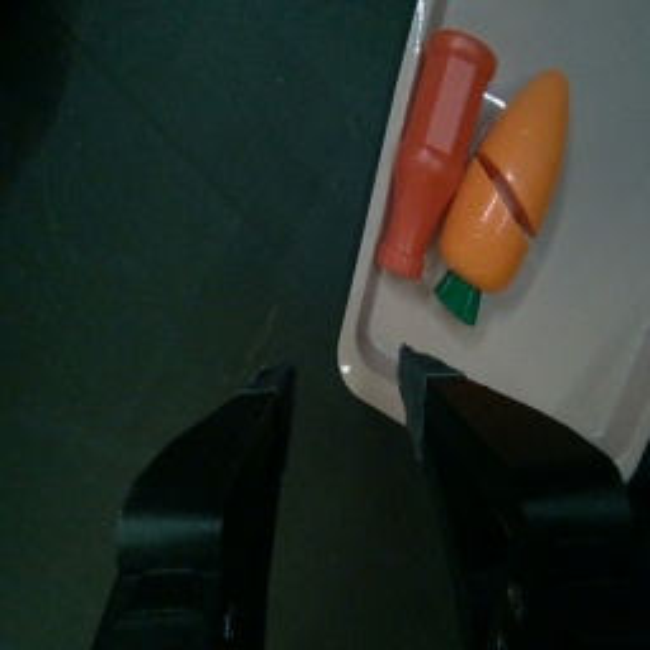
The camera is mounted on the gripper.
Figure out whether the plate at pixel (547,356) or the toy carrot at pixel (509,184) is nearer the camera. Use a full sentence.
=> Measured from the camera, the closer of the toy carrot at pixel (509,184) and the plate at pixel (547,356) is the toy carrot.
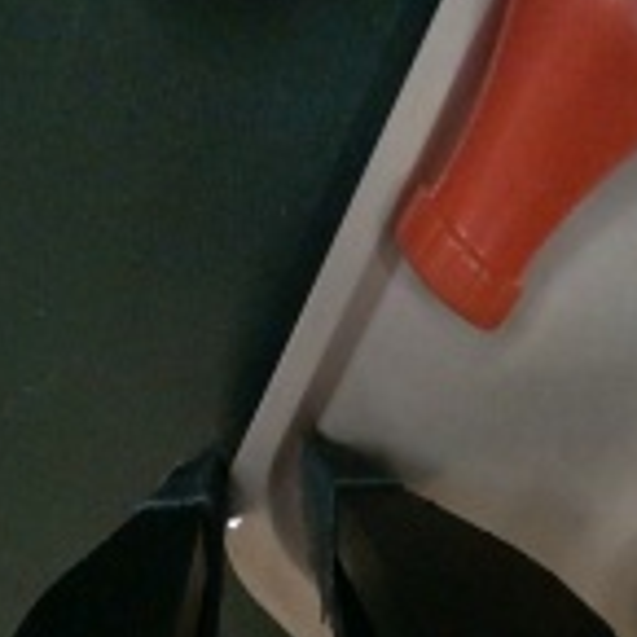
Figure out whether the point at (37,577) or the point at (384,568) is nearer the camera. Use a full sentence.
=> Measured from the camera, the closer of the point at (384,568) and the point at (37,577) is the point at (384,568).
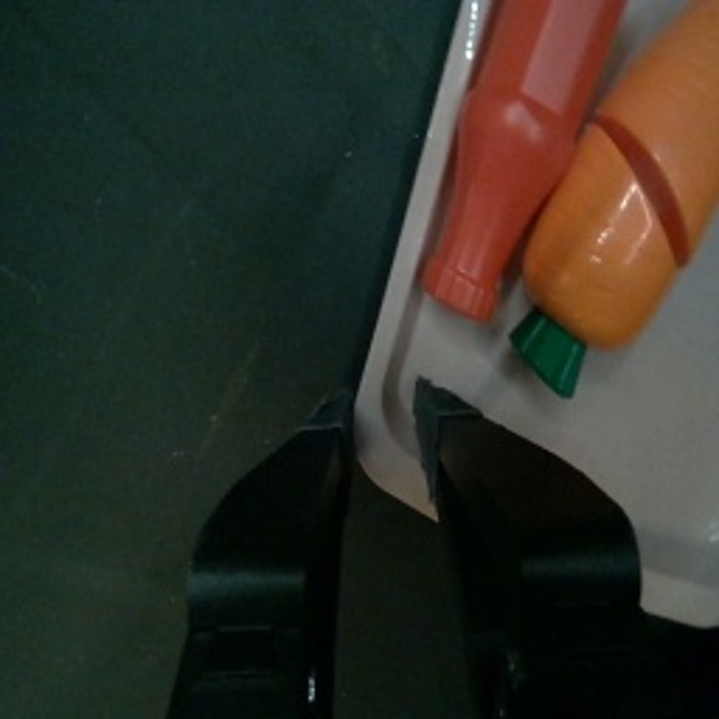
Figure out whether the plate at pixel (647,450) or the orange carrot toy at pixel (633,198) is nearer the camera. Use a full sentence.
=> Measured from the camera, the closer of the orange carrot toy at pixel (633,198) and the plate at pixel (647,450) is the orange carrot toy.
